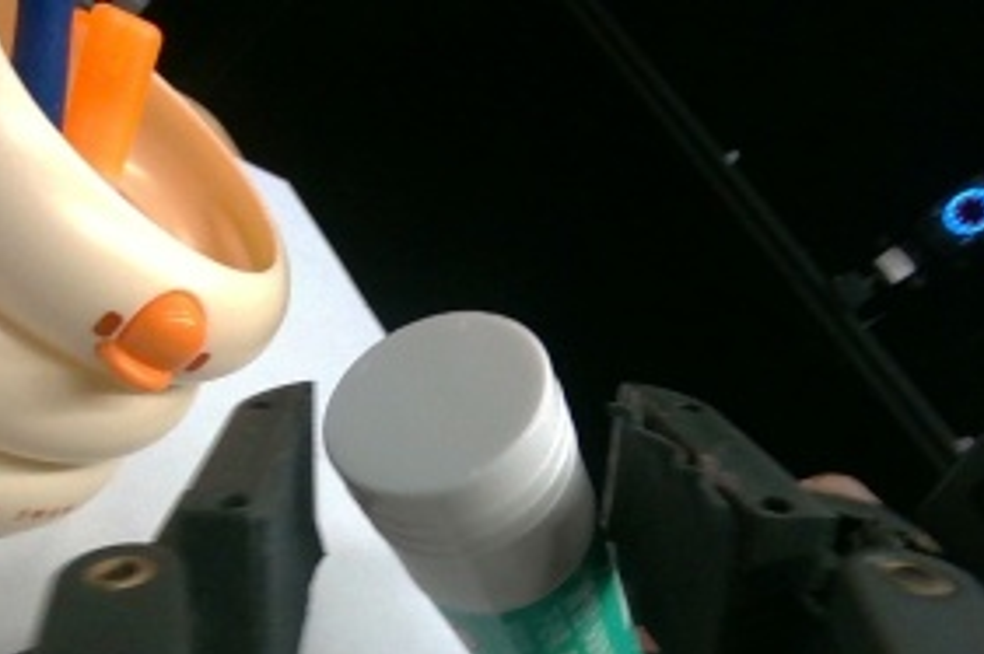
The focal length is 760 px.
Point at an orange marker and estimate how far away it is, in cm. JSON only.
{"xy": [120, 43], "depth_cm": 16.9}
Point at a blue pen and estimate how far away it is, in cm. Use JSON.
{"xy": [36, 64], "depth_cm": 16.1}
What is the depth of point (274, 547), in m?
0.08
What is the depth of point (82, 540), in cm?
22.0
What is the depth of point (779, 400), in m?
1.01
